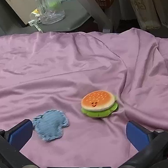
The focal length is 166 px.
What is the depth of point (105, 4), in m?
0.63
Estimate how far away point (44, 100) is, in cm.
32.1
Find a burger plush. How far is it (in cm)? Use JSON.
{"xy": [98, 103], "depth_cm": 26.4}
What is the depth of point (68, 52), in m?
0.41
